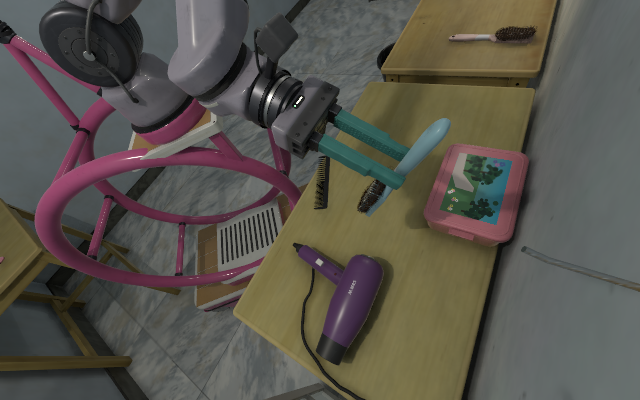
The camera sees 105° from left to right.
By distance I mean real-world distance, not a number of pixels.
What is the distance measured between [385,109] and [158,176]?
229.2 cm

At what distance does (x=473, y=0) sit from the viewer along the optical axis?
0.912 meters

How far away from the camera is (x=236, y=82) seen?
0.895 feet

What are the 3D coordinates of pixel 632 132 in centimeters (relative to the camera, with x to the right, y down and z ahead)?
(23.1, -5.0, 18.3)

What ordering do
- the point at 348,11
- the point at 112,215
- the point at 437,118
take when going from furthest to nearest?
1. the point at 348,11
2. the point at 112,215
3. the point at 437,118

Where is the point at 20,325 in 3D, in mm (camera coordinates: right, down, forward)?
(-1582, 663, 1305)

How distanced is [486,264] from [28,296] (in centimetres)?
234.5

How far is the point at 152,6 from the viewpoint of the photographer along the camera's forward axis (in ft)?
6.319

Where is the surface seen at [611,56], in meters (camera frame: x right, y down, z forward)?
(0.311, -0.153, 0.264)

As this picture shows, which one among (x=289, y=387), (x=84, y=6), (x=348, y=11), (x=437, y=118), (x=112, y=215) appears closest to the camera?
(x=84, y=6)

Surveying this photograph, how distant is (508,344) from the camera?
0.960ft

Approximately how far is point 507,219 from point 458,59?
602 mm

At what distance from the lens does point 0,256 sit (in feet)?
3.299

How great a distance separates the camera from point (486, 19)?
834mm

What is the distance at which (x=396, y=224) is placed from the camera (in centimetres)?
54.4

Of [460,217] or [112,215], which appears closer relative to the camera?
[460,217]

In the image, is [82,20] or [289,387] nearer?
[82,20]

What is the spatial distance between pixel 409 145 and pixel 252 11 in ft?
9.554

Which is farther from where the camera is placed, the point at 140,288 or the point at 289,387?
the point at 140,288

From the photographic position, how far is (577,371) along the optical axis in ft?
0.523

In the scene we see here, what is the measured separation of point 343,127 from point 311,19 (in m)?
3.440

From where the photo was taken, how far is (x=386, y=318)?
45.8 cm

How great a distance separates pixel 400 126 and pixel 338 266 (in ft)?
1.380
